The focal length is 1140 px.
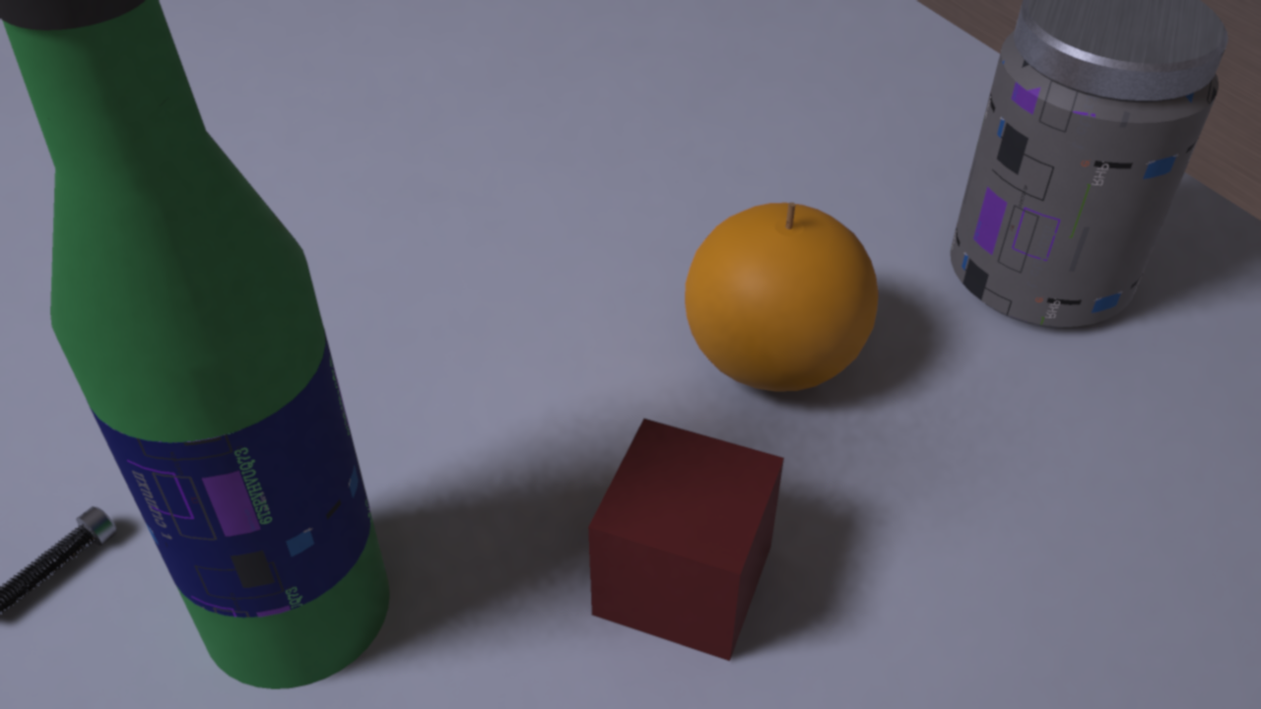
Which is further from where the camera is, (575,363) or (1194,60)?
(575,363)

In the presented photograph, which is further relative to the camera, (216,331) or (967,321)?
(967,321)

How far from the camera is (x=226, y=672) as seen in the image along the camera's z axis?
13.89 inches

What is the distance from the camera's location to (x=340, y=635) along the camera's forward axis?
0.345 m

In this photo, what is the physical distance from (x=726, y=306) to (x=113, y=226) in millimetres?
218

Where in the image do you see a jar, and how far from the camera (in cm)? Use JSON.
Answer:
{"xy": [1084, 154], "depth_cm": 40.6}

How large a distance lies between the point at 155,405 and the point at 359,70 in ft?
1.285

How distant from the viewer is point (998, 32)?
87.1 centimetres

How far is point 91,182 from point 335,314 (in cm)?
23.9

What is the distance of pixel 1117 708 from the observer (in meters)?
0.346

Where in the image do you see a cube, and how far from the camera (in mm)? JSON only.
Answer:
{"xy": [684, 537], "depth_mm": 334}

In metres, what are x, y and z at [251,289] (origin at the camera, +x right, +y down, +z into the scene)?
(-0.086, -0.015, 0.259)

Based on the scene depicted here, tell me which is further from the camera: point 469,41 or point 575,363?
point 469,41

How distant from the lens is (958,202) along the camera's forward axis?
1.740ft

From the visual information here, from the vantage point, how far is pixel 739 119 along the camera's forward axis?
58.0 centimetres

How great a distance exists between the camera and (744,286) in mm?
400

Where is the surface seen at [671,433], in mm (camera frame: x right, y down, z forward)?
(13, 25, 363)

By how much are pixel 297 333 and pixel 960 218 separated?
304mm

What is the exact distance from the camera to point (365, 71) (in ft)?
2.013
